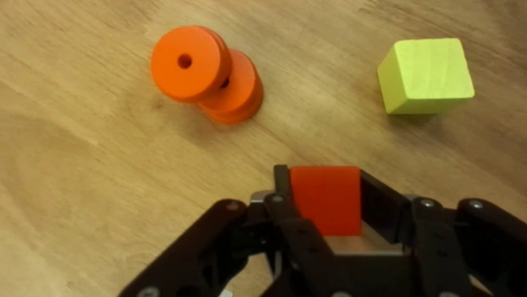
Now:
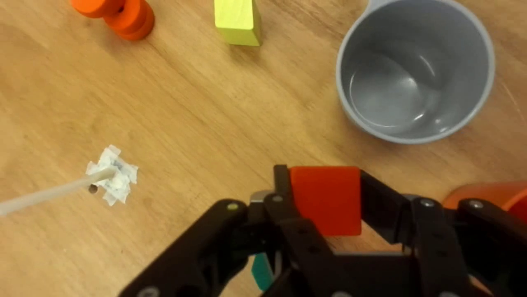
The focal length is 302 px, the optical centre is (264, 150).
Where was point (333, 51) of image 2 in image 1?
out of view
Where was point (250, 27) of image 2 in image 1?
[469, 95]
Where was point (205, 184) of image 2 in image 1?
out of view
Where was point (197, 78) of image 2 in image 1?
hidden
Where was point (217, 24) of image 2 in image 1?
[409, 94]
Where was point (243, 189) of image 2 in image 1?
out of view
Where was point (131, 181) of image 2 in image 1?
out of view
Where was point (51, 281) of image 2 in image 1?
out of view
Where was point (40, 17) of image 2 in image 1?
[83, 102]
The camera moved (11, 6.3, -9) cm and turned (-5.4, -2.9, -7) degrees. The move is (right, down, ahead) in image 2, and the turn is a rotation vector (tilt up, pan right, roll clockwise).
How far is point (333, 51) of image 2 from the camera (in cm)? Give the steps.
In image 1: out of view, so can't triangulate
Depth by eye: about 23.9 cm
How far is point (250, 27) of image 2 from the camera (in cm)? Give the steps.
In image 1: (469, 95)
Lens distortion: small
Without the rotation = (469, 95) rotated by (5.4, 2.9, 7) degrees = (504, 90)
Shift in x = 504 - 250 = 254 px
Pixels from centre = 504 - 264 = 240 px
Depth = (focal length * move right - pixels from centre * move ahead) / shift = (302 * 11 - 240 * (-9)) / 254 = (3322 - (-2160)) / 254 = 5482 / 254 = 21.6 cm
